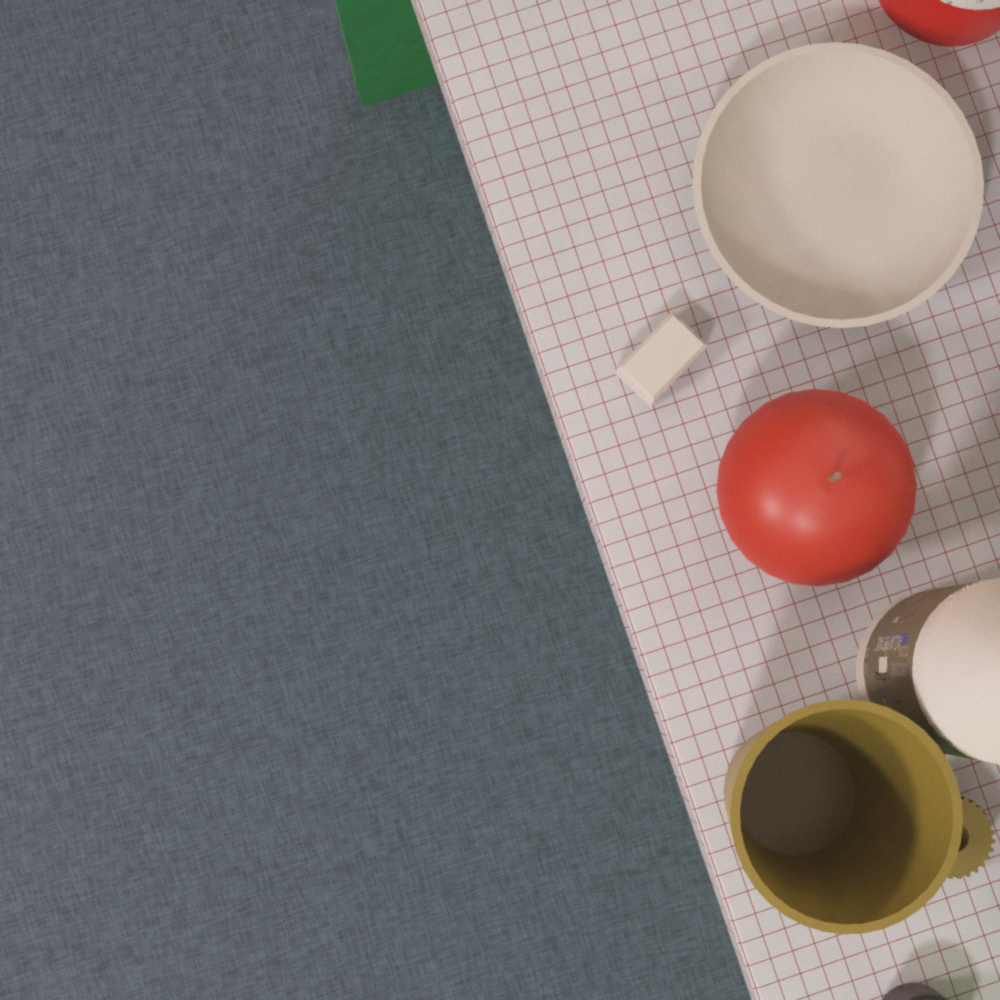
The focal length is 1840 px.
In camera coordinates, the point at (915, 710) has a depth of 59.2 cm.
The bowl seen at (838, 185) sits 69.0 cm from the camera.
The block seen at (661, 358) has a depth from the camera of 67.2 cm.
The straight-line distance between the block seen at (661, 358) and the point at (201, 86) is 102.5 cm.
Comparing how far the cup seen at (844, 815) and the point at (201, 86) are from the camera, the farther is the point at (201, 86).
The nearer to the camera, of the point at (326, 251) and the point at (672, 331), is the point at (672, 331).
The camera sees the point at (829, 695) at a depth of 67.7 cm.
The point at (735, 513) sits 63.7 cm from the camera.
